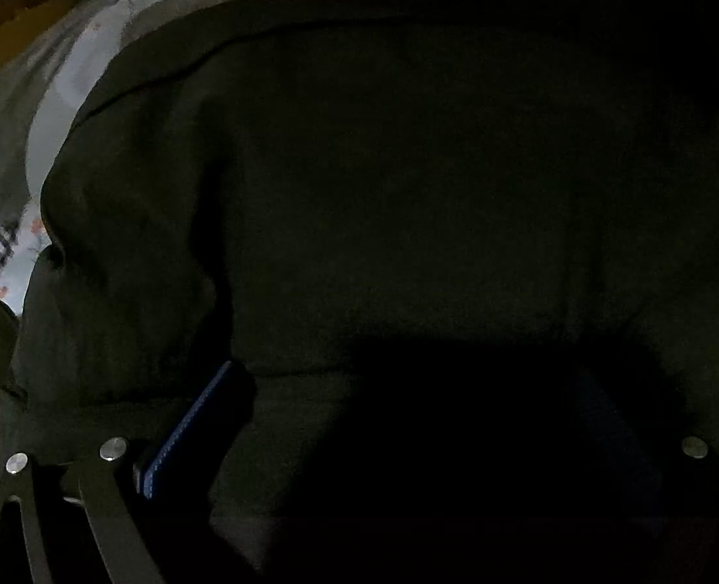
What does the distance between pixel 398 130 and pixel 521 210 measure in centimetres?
4.3

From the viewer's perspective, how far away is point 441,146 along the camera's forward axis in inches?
4.33

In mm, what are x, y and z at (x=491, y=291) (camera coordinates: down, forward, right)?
(0, 109, 37)

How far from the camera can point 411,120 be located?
111 mm

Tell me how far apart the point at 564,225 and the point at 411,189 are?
4.7 cm

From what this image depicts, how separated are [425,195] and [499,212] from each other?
2.2 cm

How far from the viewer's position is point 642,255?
102mm

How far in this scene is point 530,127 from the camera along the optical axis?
107 millimetres

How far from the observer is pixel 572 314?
106 millimetres

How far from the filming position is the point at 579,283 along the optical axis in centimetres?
10.6

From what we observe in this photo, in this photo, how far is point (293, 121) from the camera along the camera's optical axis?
114 millimetres

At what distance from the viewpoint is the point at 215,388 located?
100 mm

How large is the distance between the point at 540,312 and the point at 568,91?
0.238 ft

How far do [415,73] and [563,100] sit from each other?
0.049m

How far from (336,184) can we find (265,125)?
0.030m

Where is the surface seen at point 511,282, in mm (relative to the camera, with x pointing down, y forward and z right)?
(-2, 108, 43)

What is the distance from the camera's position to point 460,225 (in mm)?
110

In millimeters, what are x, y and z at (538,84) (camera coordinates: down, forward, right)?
(-66, 107, 56)
